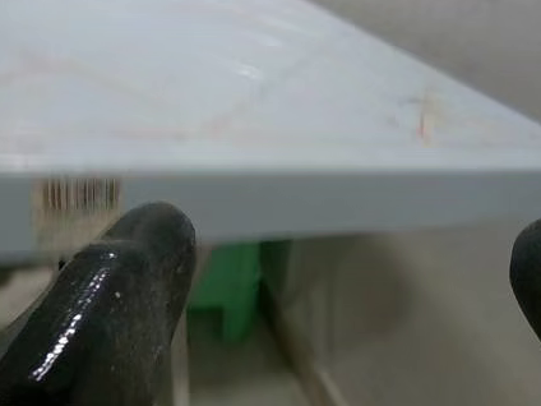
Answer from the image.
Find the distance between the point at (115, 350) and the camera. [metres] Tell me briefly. 0.069 meters.
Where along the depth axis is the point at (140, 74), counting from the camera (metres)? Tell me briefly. Depth: 0.322 meters.
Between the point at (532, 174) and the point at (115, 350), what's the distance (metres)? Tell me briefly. That's roughly 0.327 meters.
